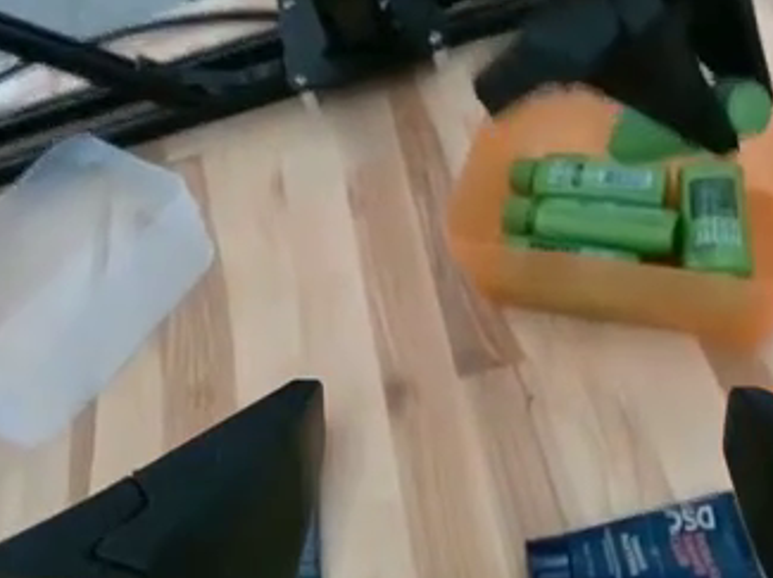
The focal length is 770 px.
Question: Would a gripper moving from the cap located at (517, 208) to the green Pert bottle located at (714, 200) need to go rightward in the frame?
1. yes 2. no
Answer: 1.

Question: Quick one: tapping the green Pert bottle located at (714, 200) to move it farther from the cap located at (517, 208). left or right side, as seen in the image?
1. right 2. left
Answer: 2.

